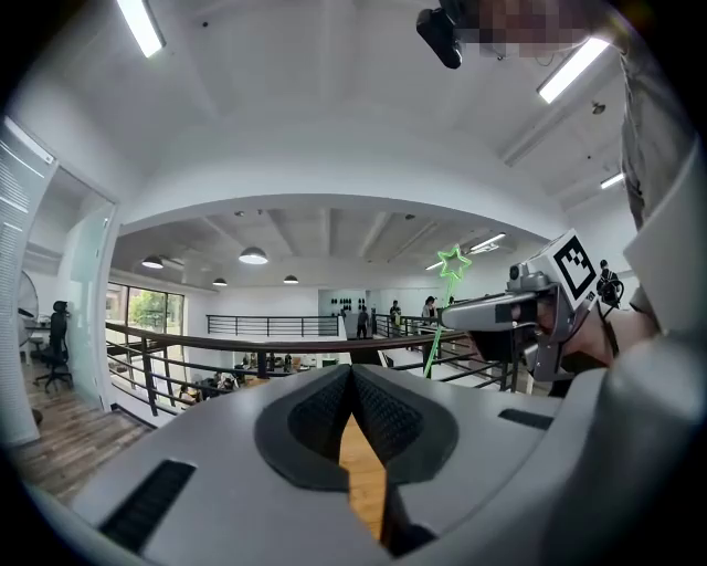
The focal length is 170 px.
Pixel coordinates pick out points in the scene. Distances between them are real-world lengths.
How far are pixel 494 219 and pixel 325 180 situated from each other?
1.91 m

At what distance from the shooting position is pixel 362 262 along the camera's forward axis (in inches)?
288.83

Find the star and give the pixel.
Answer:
(450, 264)

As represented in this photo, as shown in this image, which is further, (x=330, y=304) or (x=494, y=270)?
(x=330, y=304)

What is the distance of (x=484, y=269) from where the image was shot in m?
5.42

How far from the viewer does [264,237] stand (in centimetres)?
484.6

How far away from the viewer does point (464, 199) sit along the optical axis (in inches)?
58.23

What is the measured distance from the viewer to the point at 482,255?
554.7 centimetres

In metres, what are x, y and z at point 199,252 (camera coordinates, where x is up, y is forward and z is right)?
(1.117, 4.821, -5.586)

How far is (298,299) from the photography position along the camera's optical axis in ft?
23.13

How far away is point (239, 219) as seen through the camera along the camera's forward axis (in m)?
3.72

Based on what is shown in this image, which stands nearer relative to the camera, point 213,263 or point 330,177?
point 330,177

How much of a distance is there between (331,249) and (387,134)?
5.01 m

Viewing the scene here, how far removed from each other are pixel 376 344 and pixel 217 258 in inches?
294.22

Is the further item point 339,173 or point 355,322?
point 355,322

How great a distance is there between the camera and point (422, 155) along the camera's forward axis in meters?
1.48

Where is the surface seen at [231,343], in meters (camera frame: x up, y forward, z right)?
(-0.460, 1.068, -0.913)

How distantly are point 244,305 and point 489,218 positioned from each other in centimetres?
823.1
